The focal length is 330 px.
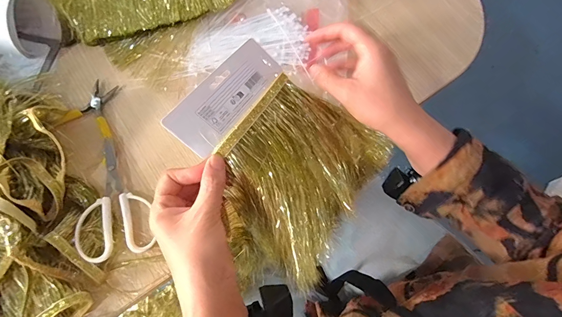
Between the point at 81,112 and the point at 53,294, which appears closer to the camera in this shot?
the point at 53,294

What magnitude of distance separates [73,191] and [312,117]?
0.972ft

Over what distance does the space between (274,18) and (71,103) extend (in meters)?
0.30

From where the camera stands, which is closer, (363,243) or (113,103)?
(113,103)

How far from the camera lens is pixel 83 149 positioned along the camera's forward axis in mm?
411

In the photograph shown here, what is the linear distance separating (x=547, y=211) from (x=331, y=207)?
0.22 metres

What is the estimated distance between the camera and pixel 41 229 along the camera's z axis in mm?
365

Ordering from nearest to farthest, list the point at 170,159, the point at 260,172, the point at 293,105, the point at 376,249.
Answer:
the point at 260,172 → the point at 293,105 → the point at 170,159 → the point at 376,249

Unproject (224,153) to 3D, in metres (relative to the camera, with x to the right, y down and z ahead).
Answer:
(-0.054, -0.005, 0.315)

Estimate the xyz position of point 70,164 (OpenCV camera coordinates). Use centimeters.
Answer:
(-26.0, 0.7, 40.5)

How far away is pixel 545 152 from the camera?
1.76 metres

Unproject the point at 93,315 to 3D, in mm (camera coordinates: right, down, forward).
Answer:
(-206, 171, 359)

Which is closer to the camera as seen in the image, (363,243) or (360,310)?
(360,310)

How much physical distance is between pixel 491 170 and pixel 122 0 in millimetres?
508

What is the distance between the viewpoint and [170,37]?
45.8 centimetres

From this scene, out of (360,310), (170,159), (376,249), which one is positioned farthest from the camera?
(376,249)

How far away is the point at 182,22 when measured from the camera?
461 millimetres

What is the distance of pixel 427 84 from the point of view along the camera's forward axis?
1.471 ft

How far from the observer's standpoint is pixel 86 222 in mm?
376

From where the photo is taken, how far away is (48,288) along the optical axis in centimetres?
33.2

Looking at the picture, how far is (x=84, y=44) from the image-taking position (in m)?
0.46

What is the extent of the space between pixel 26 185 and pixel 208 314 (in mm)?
262

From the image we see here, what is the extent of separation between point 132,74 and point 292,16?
0.24m
